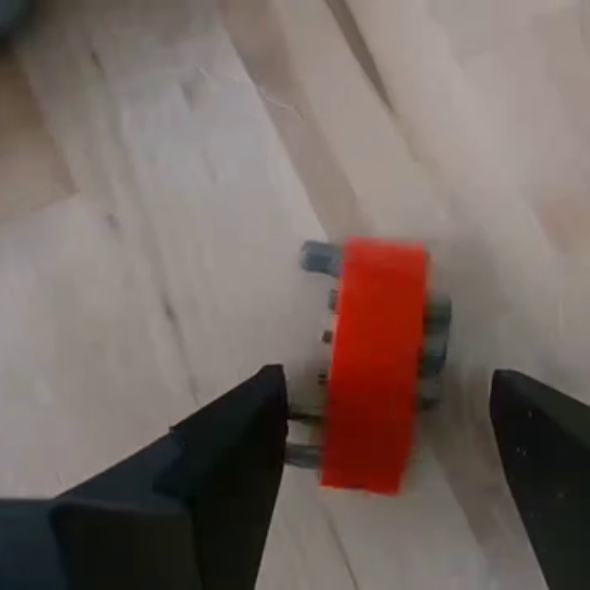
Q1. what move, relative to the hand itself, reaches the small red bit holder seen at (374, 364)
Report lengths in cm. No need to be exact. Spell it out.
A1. left: one centimetre / up: one centimetre / back: one centimetre

